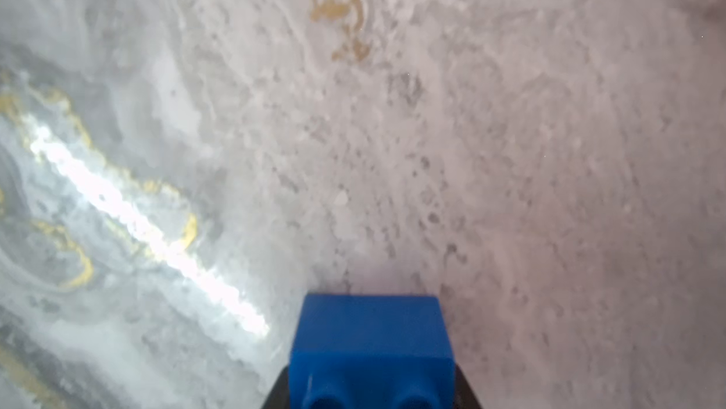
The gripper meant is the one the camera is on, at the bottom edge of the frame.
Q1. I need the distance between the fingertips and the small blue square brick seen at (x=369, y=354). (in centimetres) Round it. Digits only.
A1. 3

